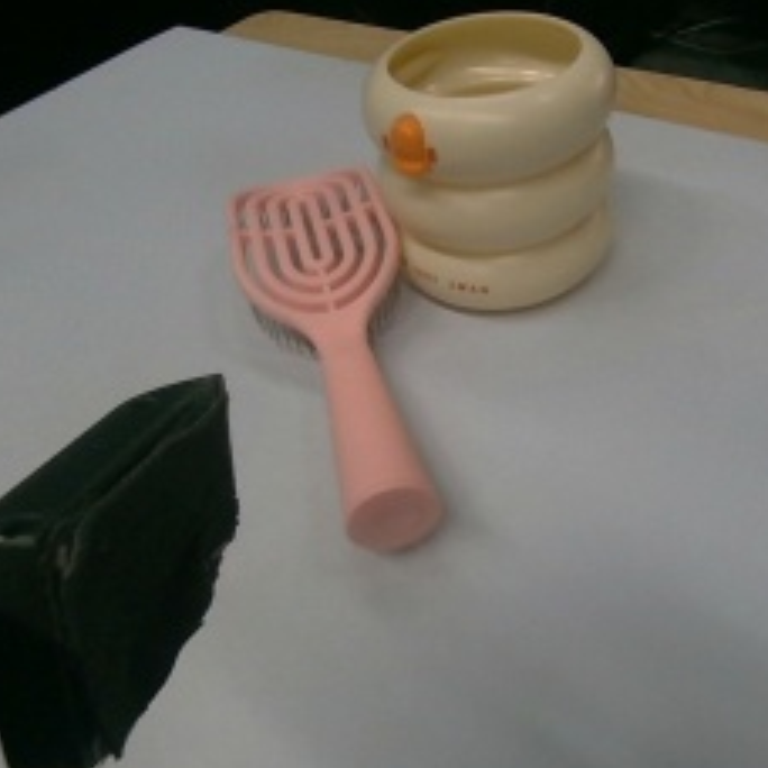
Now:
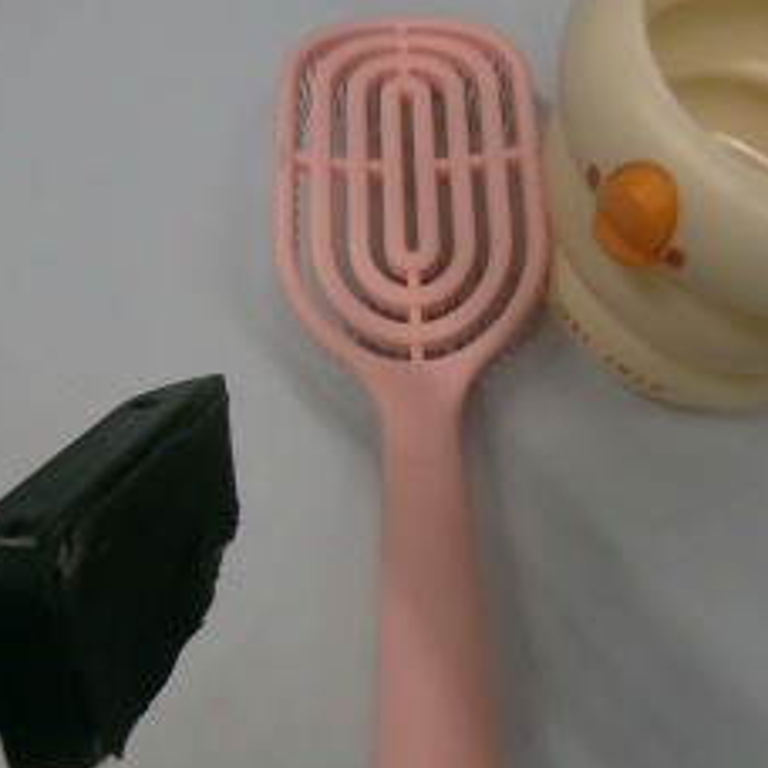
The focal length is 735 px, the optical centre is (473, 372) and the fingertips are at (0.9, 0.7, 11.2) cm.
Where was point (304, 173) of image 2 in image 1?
[248, 241]
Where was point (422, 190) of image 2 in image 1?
[319, 235]
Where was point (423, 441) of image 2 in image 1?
[348, 354]
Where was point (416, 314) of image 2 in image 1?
[326, 287]
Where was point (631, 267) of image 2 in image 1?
[418, 180]
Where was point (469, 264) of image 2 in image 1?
[353, 259]
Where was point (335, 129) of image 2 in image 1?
[262, 221]
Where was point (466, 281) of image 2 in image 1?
[353, 266]
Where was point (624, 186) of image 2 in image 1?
[397, 131]
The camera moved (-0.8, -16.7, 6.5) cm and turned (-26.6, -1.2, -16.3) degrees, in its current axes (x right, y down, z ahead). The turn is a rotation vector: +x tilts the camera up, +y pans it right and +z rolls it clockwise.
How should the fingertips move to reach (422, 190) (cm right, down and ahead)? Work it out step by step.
In image 1: (319, 235)
Lens distortion: small
With the camera's turn undone = (319, 235) rotated by (26.6, 1.2, 16.3) degrees = (411, -229)
Shift in y = -229 - 190 = -419 px
Pixels from centre = -229 - 372 = -601 px
Depth = (focal length * move down - pixels from centre * move ahead) / shift = (735 * (-16.7) - (-601) * 6.5) / (-419) = (-12274.5 - (-3906.5)) / (-419) = -8368 / (-419) = 20.0 cm
Right of the camera = (x - centre x) * depth / focal length = (422 - 473) * 20.0 / 735 = -1.4 cm
Down from the camera = (y - centre y) * depth / focal length = (190 - 372) * 20.0 / 735 = -5.0 cm
From the fingertips = (right, down, depth) - fingertips = (-1.4, -5.0, 20.0) - (0.9, 0.7, 11.2) = (-2.3, -5.7, 8.8) cm
Is that point where the fingertips would close? no
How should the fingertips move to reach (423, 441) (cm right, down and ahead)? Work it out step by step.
In image 1: (348, 354)
Lens distortion: small
With the camera's turn undone = (348, 354) rotated by (26.6, 1.2, 16.3) degrees = (412, -53)
Shift in y = -53 - 441 = -494 px
Pixels from centre = -53 - 372 = -425 px
Depth = (focal length * move down - pixels from centre * move ahead) / shift = (735 * (-16.7) - (-425) * 6.5) / (-494) = (-12274.5 - (-2762.5)) / (-494) = -9512 / (-494) = 19.3 cm
Right of the camera = (x - centre x) * depth / focal length = (423 - 473) * 19.3 / 735 = -1.3 cm
Down from the camera = (y - centre y) * depth / focal length = (441 - 372) * 19.3 / 735 = 1.8 cm
From the fingertips = (right, down, depth) - fingertips = (-1.3, 1.8, 19.3) - (0.9, 0.7, 11.2) = (-2.2, 1.1, 8.1) cm
Is that point where the fingertips would close? no
